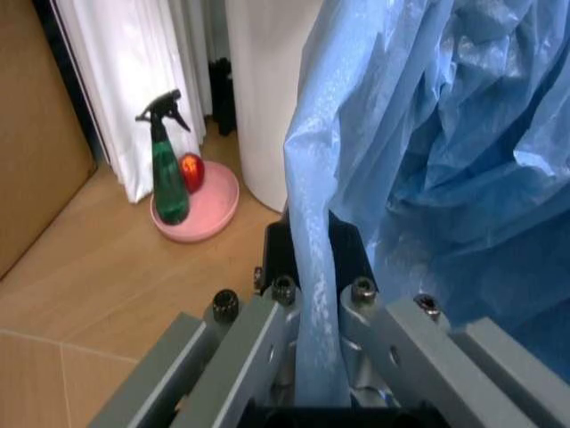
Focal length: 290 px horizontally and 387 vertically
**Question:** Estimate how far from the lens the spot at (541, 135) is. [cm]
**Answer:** I'd estimate 17.0 centimetres.

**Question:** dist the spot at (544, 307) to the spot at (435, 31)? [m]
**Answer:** Estimated: 0.161 metres.

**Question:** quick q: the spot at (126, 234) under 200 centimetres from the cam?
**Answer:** yep

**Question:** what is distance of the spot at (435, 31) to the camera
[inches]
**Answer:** 5.8 inches from the camera.

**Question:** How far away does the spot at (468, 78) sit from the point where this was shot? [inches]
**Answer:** Somewhere near 6.5 inches.

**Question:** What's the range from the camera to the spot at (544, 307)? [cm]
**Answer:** Depth: 19.6 centimetres.

